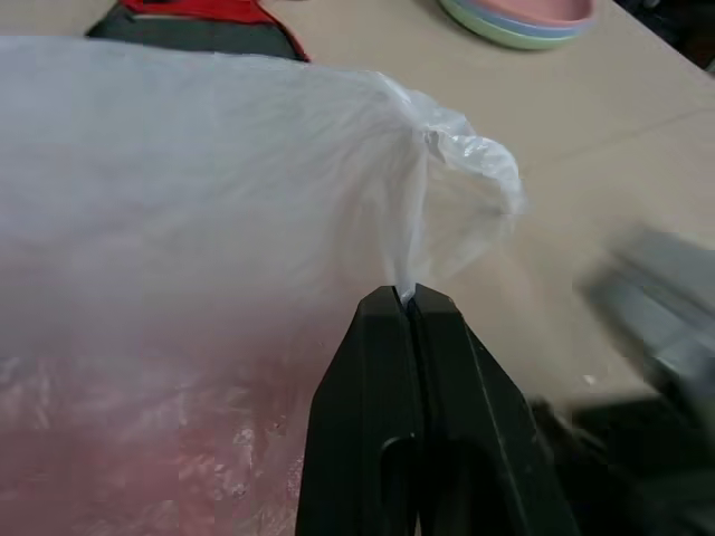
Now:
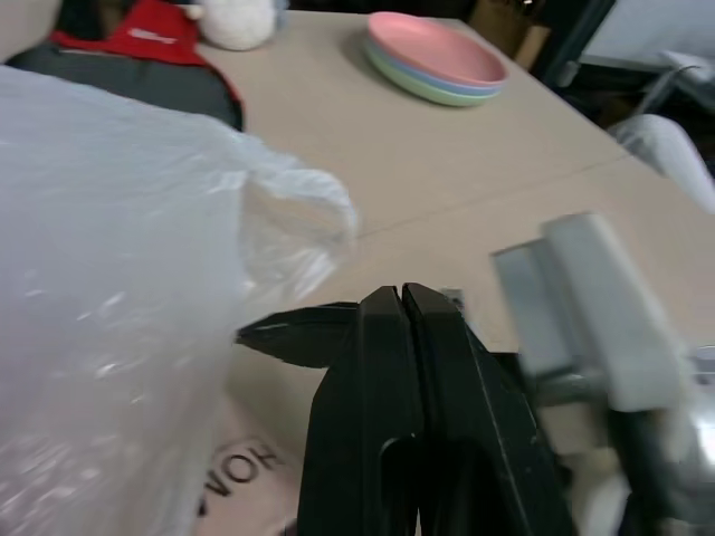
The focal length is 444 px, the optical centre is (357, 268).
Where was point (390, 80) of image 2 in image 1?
[461, 24]
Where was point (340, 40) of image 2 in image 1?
out of view
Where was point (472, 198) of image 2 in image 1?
[548, 157]
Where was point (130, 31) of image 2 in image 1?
out of view
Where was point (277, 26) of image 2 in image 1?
out of view
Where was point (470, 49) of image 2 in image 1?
out of view
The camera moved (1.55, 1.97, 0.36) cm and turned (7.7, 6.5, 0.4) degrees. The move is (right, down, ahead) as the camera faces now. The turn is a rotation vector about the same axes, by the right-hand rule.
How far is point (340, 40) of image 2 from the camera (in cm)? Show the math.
Match in image 1: out of view, so can't triangulate
Estimated depth: about 53.6 cm
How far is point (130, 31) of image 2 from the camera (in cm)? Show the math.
Match in image 1: out of view, so can't triangulate
Estimated depth: about 39.0 cm
